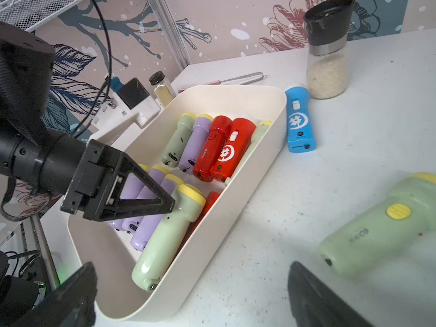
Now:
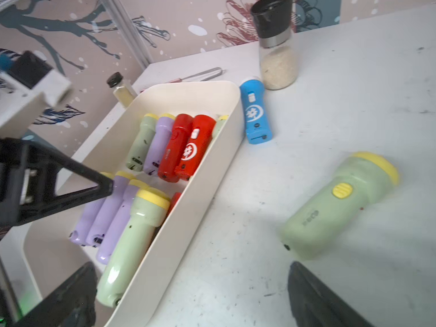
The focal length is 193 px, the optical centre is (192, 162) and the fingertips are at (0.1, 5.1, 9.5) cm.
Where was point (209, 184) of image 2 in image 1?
[246, 188]
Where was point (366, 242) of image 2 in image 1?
[422, 271]
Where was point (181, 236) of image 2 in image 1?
[215, 235]
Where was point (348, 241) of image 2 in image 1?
[400, 267]
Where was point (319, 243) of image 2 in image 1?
[366, 263]
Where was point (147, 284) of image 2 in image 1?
[181, 276]
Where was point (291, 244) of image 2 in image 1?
[333, 260]
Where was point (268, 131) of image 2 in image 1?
[311, 141]
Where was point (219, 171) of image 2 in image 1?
[257, 176]
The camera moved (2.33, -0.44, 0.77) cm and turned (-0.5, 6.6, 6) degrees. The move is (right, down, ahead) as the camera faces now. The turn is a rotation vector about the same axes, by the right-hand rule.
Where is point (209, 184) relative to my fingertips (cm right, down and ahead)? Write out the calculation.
Same point in image 1: (246, 188)
Lens distortion: small
Without the rotation = (246, 188) rotated by (0.5, -6.6, -6) degrees = (225, 181)
Parallax in x = 225 - 209 = 16 px
Pixels from centre = 225 - 192 = 33 px
Depth = (focal length * move right - pixels from centre * move ahead) / parallax = (193 * 2.33 - 33 * 0.77) / 16 = (449.69 - 25.41) / 16 = 424.28 / 16 = 26.5 cm
Right of the camera ≈ 2.4 cm
Down from the camera ≈ 2.8 cm
From the fingertips = (right, down, depth) - fingertips = (2.4, 2.8, 26.5) - (0.1, 5.1, 9.5) = (2.3, -2.3, 17.0) cm
Between the fingers? no
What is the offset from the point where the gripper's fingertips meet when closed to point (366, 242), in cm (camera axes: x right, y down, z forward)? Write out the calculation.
Same point in image 1: (422, 271)
Lens distortion: small
Without the rotation = (422, 271) rotated by (0.5, -6.6, -6) degrees = (382, 236)
Parallax in x = 382 - 366 = 16 px
Pixels from centre = 382 - 192 = 190 px
Depth = (focal length * move right - pixels from centre * move ahead) / parallax = (193 * 2.33 - 190 * 0.77) / 16 = (449.69 - 146.3) / 16 = 303.39 / 16 = 19.0 cm
Right of the camera ≈ 17.3 cm
Down from the camera ≈ 7.4 cm
From the fingertips = (right, down, depth) - fingertips = (17.3, 7.4, 19.0) - (0.1, 5.1, 9.5) = (17.2, 2.3, 9.5) cm
Between the fingers? no
